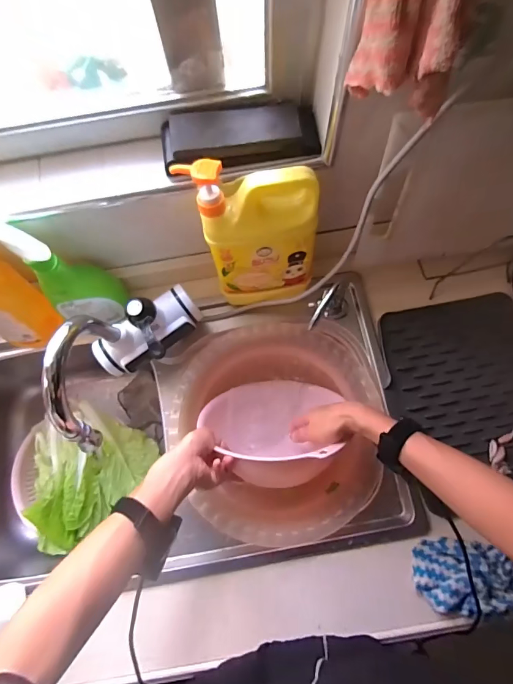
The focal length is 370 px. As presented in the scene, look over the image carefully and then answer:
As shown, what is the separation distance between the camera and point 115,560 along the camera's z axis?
34.9 cm

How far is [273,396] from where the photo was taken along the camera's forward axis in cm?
65.6

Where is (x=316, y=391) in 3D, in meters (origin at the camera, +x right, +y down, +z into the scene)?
(0.104, 0.087, 0.651)

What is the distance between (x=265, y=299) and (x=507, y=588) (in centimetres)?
52.4

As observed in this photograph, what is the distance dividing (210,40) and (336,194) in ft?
0.933

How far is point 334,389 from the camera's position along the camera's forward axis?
66.9 cm

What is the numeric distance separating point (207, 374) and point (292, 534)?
27.0 centimetres

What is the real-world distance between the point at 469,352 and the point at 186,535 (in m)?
0.533

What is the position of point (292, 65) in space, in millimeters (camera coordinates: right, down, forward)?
(40, -305, 411)

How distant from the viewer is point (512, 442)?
0.564 m

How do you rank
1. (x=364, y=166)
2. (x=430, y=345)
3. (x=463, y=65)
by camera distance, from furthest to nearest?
(x=430, y=345), (x=364, y=166), (x=463, y=65)

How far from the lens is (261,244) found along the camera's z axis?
1.595 ft

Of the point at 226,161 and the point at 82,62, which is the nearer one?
the point at 226,161

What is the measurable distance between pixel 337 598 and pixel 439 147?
605 mm

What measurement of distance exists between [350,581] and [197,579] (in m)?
0.223

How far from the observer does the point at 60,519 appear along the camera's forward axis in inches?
24.56

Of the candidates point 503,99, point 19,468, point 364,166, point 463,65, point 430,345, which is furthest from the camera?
point 19,468

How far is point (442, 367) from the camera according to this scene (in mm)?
599

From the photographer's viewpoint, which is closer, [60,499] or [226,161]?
[226,161]

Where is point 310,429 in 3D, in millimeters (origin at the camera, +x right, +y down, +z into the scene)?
(72, 116, 497)

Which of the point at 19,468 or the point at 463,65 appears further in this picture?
the point at 19,468

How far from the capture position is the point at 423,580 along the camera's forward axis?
1.675 feet

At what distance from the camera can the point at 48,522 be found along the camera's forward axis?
0.616 meters
